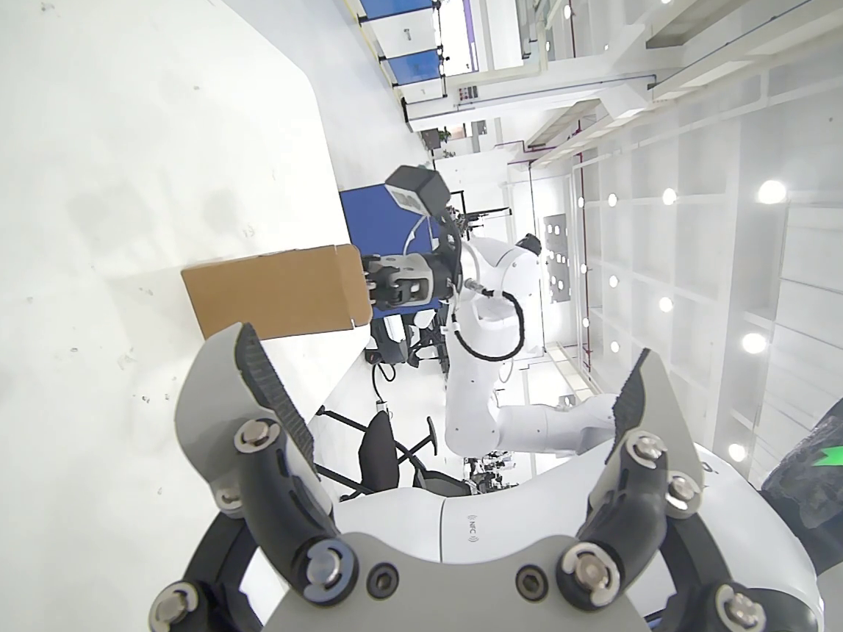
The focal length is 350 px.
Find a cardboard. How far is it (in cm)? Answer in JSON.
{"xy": [295, 291], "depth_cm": 33.8}
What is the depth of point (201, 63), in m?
0.388
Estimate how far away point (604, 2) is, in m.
4.999
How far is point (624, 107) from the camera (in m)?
5.167
